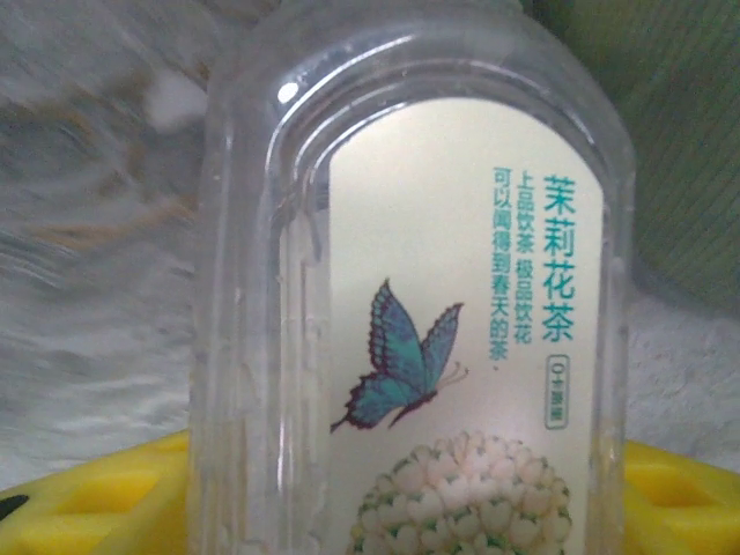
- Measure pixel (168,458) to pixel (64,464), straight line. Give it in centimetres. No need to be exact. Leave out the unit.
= 9
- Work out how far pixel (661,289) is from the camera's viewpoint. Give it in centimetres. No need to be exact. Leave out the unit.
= 16
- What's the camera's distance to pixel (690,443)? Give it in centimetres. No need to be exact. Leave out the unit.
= 18
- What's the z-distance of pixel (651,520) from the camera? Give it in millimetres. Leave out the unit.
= 55
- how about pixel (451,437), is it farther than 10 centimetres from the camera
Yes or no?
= no
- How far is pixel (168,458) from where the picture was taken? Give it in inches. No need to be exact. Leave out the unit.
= 3
